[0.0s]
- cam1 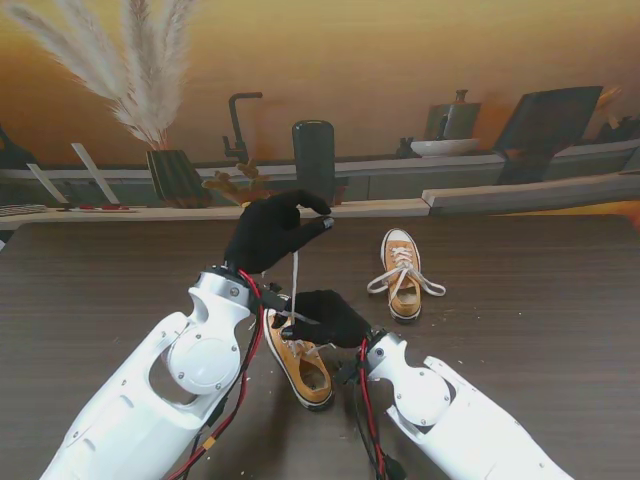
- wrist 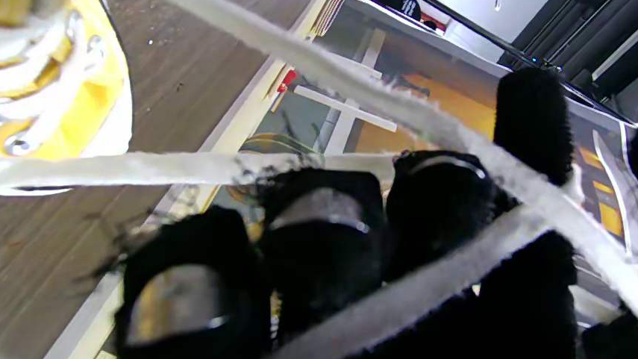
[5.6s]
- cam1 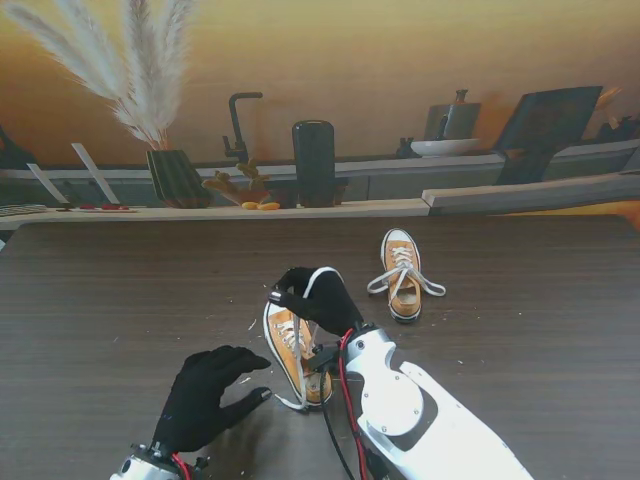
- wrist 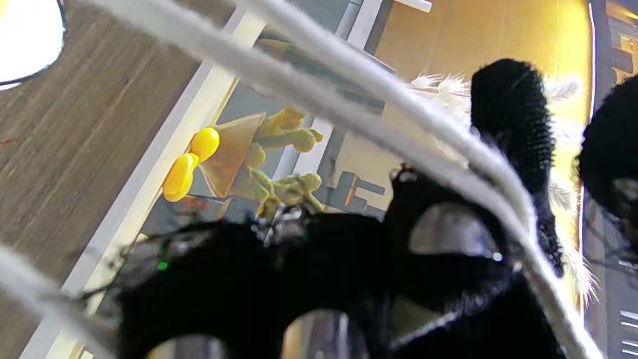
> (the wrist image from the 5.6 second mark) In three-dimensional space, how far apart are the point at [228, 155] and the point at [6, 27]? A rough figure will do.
306 mm
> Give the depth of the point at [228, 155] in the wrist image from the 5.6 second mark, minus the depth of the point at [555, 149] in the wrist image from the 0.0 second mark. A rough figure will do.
376 mm
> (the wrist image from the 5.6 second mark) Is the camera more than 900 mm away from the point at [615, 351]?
Nope
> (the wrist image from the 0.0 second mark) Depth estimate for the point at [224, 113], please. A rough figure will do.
587 mm
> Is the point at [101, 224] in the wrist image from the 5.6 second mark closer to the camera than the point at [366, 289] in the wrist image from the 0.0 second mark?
Nope
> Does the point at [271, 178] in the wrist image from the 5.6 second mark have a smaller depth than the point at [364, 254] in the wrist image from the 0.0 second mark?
Nope
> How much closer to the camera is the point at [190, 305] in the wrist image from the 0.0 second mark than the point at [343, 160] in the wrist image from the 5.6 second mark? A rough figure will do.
417 mm
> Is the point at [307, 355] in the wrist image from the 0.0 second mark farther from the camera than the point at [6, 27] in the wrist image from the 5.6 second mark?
Nope
